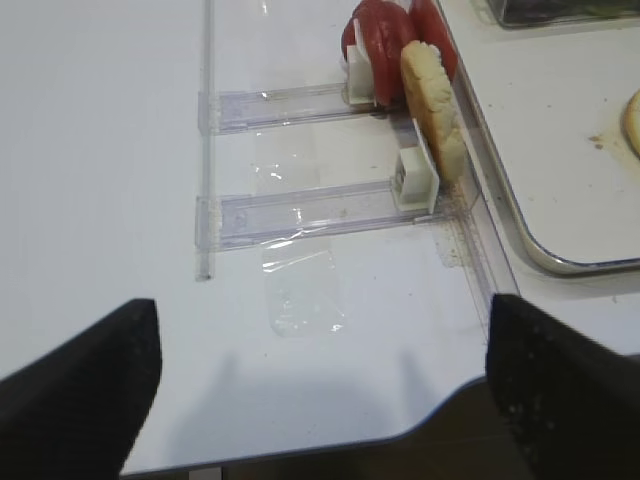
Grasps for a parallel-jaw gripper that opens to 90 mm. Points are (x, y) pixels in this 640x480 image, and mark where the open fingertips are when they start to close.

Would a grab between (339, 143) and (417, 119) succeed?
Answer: No

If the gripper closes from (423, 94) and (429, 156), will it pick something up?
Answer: No

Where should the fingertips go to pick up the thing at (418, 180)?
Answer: [[377, 133], [468, 99]]

